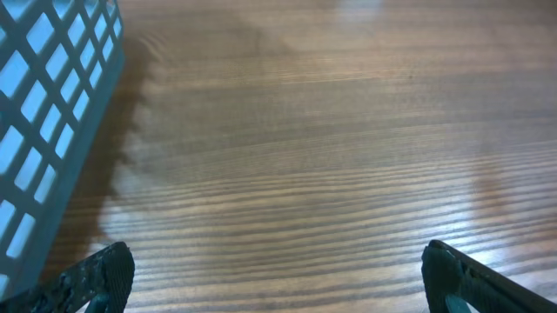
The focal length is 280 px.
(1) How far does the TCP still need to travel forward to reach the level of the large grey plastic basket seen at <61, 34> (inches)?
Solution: around 5.5in
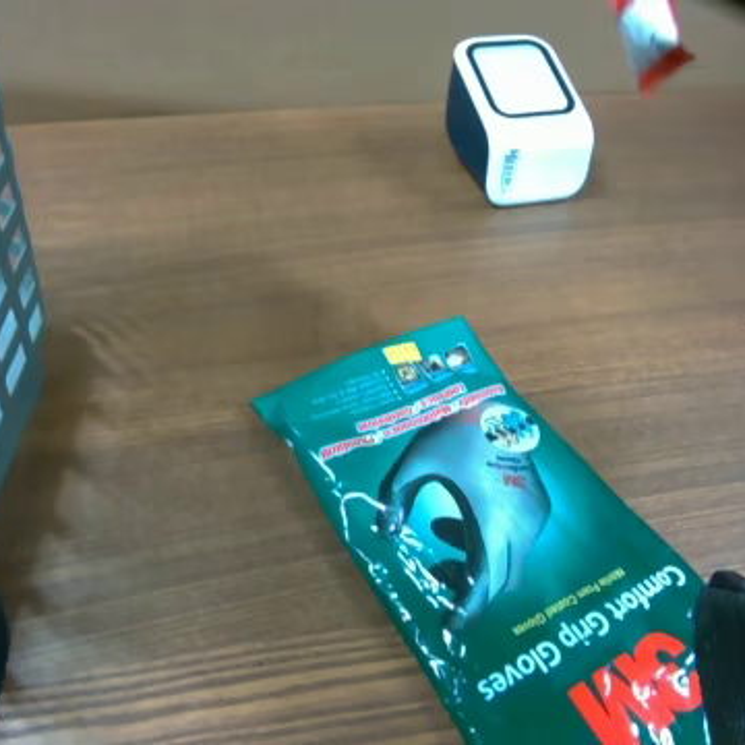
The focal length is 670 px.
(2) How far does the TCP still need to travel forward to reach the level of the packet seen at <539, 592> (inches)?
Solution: around 5.7in
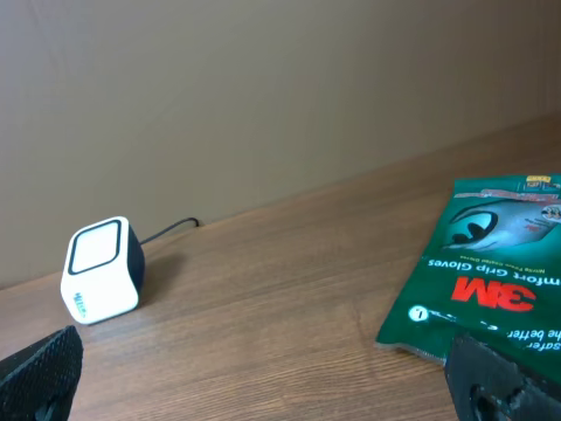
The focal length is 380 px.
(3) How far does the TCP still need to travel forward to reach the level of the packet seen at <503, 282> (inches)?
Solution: around 7.5in
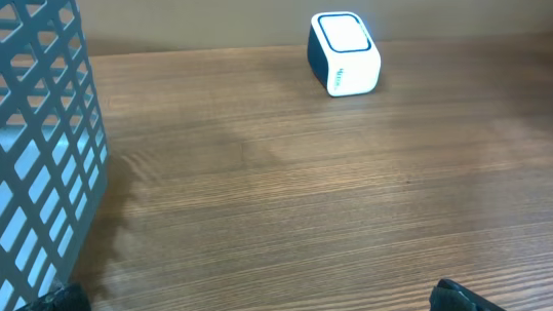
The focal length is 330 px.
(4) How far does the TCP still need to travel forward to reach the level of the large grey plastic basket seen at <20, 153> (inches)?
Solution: around 4.3in
